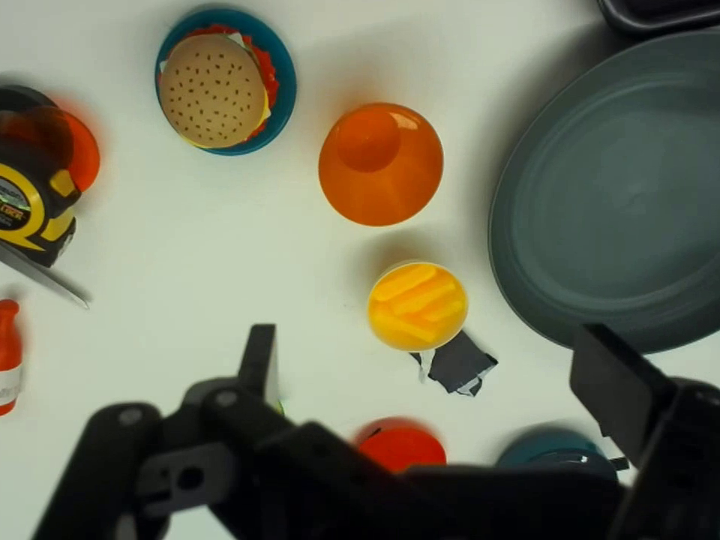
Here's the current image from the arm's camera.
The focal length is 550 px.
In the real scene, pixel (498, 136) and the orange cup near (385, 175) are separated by 92 millimetres, point to point.
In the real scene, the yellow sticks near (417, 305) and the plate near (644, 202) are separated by 198 millimetres, point to point.
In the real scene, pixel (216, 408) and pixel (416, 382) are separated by 426 millimetres, point to point.
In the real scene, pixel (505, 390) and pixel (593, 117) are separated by 256 millimetres, point to point.
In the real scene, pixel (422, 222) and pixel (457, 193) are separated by 35 millimetres, point to point.
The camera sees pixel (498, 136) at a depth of 424 millimetres.
